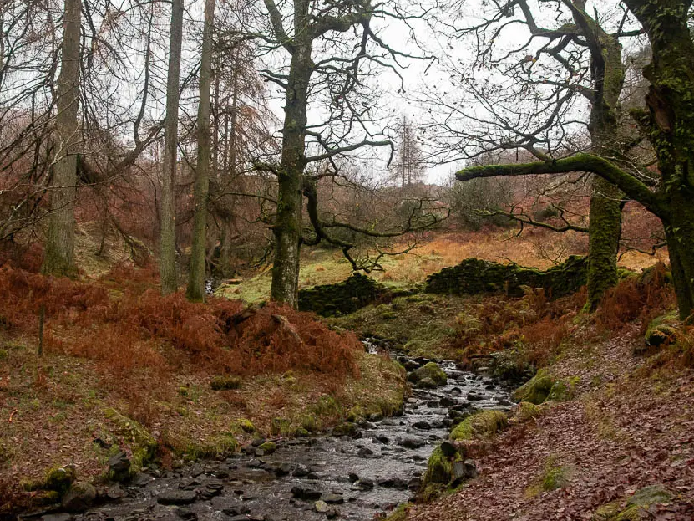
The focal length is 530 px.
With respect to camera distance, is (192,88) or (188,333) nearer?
(188,333)

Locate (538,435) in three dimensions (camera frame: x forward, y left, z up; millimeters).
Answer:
(6543, -2358, -2156)

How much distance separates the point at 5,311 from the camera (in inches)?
346

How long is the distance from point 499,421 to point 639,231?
18056 mm

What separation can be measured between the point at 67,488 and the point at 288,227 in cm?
891

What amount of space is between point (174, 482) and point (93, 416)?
1.49 meters

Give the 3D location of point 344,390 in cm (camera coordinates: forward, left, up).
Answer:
(1056, 5, -260)

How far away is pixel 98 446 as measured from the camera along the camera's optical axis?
644 centimetres

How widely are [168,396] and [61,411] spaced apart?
1706 millimetres

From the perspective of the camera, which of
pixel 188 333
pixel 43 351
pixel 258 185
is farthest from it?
pixel 258 185

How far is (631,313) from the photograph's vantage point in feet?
36.4

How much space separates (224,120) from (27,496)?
12893mm

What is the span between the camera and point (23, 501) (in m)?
5.32

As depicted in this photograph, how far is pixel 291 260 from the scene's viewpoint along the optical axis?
13.9 m

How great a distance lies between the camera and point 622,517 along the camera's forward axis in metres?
3.55

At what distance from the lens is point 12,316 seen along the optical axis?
28.7 feet

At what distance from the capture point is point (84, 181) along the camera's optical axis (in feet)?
47.9

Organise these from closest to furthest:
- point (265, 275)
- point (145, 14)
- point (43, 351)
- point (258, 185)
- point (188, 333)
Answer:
point (43, 351), point (188, 333), point (145, 14), point (258, 185), point (265, 275)

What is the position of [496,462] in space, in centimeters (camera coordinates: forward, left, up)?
(599, -169, -229)

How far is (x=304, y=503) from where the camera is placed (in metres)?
6.05

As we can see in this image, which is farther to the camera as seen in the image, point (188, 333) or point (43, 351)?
point (188, 333)

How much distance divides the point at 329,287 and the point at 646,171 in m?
15.2

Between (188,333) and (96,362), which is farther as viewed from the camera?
(188,333)
